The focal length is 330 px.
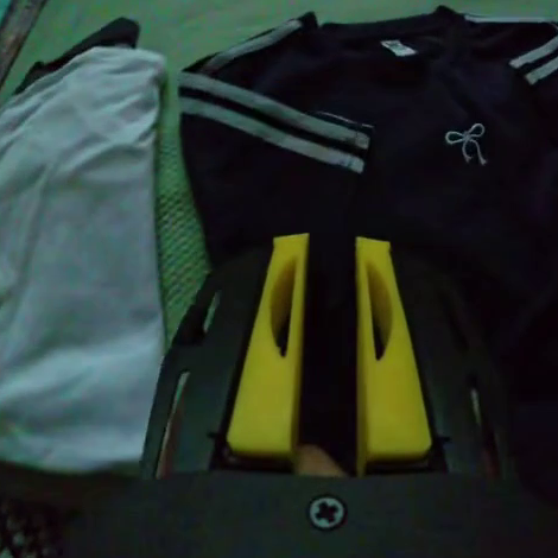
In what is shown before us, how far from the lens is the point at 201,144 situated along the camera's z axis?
24.4 cm

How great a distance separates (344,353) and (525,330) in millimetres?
128

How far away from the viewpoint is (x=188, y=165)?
246 mm

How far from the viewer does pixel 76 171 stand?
23.2cm

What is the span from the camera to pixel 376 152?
0.780 feet

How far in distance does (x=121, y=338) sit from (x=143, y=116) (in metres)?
0.176

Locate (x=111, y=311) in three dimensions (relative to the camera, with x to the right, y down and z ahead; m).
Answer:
(-0.126, 0.025, 0.236)

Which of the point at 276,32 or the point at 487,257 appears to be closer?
the point at 487,257

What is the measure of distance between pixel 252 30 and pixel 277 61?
84 mm

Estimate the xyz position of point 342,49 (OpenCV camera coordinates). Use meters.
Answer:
(0.052, -0.212, 0.260)

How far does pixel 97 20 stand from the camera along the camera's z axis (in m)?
0.366

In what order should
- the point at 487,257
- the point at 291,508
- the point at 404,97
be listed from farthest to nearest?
the point at 404,97, the point at 487,257, the point at 291,508

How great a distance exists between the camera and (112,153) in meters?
0.236

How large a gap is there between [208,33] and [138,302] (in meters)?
0.286

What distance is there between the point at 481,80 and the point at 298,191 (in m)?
0.211

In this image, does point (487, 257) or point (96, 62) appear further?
point (96, 62)

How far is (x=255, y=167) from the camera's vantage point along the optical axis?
0.245 m

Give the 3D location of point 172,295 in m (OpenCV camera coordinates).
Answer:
(-0.079, 0.012, 0.245)

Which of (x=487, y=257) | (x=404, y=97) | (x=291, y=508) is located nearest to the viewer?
(x=291, y=508)

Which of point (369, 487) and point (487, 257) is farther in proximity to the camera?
point (487, 257)

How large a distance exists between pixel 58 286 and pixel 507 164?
372mm

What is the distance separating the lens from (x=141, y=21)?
1.098 ft

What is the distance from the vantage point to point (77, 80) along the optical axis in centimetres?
24.8
